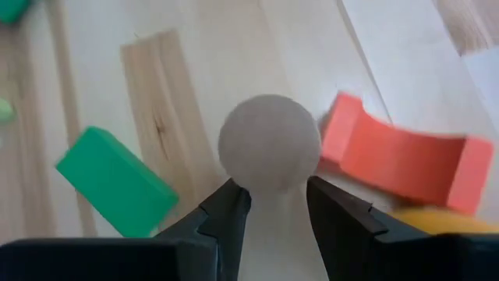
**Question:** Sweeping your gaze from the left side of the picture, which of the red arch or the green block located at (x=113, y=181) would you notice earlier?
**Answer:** the green block

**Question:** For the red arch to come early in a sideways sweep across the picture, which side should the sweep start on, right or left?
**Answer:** right

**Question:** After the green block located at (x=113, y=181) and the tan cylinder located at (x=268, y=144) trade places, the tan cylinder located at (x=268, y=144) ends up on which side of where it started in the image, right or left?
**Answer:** left

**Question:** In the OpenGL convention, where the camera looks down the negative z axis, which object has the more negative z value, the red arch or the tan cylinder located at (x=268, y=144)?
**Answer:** the red arch

